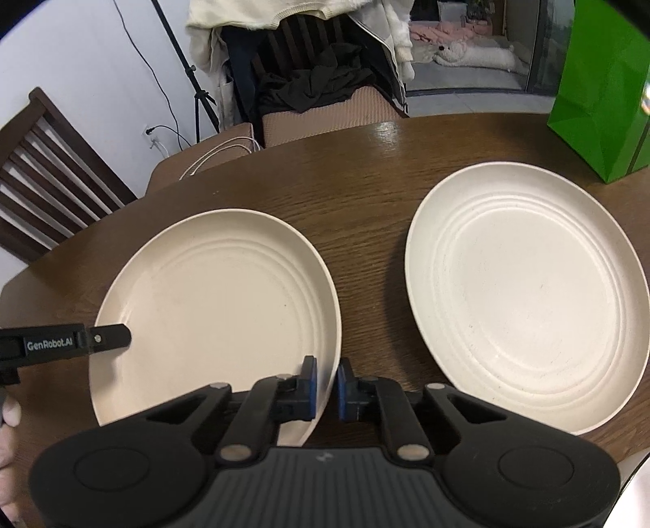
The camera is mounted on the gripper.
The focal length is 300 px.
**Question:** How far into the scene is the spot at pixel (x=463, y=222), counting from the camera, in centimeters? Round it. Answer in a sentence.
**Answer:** The range from the camera to the spot at pixel (x=463, y=222) is 19 centimeters.

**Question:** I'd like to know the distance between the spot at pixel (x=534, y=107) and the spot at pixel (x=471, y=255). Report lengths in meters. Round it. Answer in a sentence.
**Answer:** A straight line from the spot at pixel (x=534, y=107) to the spot at pixel (x=471, y=255) would be 2.11 meters long.

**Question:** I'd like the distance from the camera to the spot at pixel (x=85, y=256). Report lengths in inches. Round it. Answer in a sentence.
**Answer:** The distance from the camera to the spot at pixel (x=85, y=256) is 11 inches.

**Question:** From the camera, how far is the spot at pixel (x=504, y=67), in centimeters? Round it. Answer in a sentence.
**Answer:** The camera sees the spot at pixel (x=504, y=67) at a depth of 157 centimeters.

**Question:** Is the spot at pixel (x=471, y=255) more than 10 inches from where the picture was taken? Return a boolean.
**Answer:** False

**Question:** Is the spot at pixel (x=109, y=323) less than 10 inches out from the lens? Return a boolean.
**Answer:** True

